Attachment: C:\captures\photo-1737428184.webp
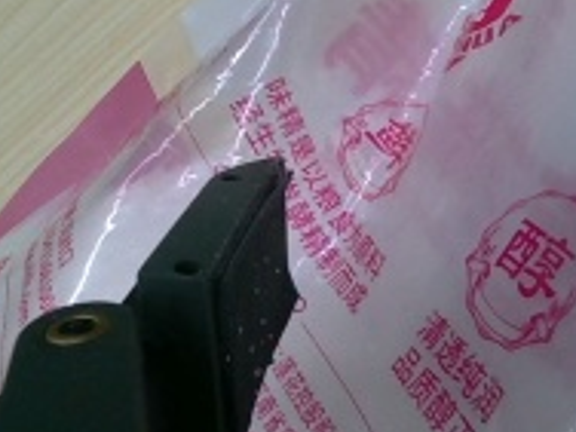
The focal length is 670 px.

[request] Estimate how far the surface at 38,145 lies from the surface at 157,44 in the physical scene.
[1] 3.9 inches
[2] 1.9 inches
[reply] [2] 1.9 inches
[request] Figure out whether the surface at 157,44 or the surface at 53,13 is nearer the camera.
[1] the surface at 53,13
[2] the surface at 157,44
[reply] [2] the surface at 157,44
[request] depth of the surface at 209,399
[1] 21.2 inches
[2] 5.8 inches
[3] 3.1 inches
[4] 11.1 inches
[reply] [3] 3.1 inches
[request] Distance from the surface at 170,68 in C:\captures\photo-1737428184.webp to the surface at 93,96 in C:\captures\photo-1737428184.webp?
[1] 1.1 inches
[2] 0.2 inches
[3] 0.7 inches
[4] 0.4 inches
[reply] [1] 1.1 inches
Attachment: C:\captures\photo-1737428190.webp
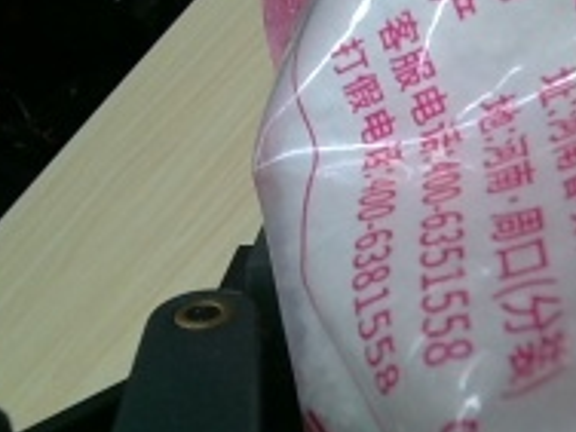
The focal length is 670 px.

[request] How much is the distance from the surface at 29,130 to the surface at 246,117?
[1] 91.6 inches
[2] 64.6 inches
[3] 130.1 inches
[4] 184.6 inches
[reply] [2] 64.6 inches
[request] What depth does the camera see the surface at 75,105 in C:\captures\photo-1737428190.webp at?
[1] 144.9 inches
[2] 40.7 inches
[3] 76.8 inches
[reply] [3] 76.8 inches
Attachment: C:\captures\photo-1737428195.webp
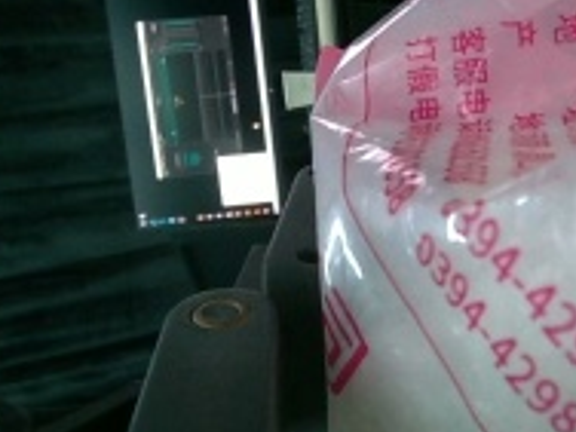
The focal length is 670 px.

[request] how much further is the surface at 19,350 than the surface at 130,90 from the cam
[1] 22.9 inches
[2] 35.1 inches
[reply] [1] 22.9 inches
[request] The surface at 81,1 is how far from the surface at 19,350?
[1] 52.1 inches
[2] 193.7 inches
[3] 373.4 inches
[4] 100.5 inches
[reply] [1] 52.1 inches
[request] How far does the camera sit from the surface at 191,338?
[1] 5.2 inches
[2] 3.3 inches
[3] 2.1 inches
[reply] [2] 3.3 inches
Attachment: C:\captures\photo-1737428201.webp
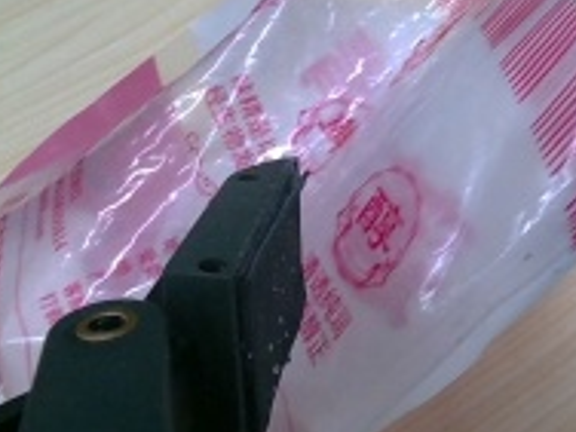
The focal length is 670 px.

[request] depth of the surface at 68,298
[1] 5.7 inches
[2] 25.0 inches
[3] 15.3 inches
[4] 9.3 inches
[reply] [1] 5.7 inches
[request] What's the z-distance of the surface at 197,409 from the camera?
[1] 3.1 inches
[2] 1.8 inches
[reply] [1] 3.1 inches
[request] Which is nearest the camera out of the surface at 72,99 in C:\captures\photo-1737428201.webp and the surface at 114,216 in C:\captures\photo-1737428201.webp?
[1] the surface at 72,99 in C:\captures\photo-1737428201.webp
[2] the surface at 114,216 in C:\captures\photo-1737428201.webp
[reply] [2] the surface at 114,216 in C:\captures\photo-1737428201.webp
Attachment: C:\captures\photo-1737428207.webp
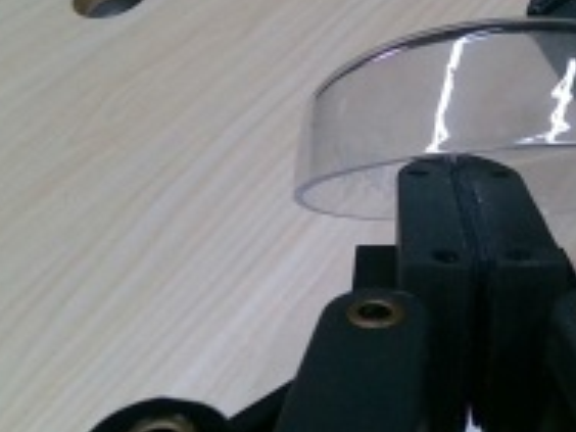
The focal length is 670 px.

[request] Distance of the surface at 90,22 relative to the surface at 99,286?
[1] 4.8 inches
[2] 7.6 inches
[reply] [2] 7.6 inches
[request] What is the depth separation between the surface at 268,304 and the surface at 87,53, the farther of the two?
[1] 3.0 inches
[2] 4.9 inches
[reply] [2] 4.9 inches
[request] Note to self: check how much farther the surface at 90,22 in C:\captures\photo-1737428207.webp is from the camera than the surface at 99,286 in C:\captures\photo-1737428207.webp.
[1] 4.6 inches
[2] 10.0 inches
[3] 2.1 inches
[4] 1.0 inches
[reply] [1] 4.6 inches
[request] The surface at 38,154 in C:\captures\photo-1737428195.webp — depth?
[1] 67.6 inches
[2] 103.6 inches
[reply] [2] 103.6 inches
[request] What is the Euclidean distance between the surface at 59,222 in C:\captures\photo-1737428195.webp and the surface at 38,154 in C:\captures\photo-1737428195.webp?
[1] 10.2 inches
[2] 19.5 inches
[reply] [1] 10.2 inches
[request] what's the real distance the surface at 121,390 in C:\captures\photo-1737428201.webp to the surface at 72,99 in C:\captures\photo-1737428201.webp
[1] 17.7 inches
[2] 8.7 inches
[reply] [2] 8.7 inches
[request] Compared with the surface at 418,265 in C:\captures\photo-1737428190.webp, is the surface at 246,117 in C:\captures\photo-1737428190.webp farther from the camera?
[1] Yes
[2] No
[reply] [1] Yes
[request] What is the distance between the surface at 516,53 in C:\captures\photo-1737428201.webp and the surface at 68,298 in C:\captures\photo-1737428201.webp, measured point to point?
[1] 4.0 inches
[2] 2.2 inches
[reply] [1] 4.0 inches
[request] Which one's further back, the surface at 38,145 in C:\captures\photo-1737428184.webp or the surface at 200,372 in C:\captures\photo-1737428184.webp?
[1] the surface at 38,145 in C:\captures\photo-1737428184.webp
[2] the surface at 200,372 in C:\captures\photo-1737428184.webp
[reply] [1] the surface at 38,145 in C:\captures\photo-1737428184.webp
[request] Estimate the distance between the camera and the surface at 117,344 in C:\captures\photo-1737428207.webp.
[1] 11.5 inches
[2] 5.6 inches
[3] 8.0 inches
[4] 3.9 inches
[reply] [1] 11.5 inches
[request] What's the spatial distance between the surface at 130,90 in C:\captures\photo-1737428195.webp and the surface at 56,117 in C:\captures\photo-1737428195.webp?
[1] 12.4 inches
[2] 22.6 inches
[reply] [2] 22.6 inches
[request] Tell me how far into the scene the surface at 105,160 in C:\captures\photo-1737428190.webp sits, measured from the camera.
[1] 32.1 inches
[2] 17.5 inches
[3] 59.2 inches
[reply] [2] 17.5 inches
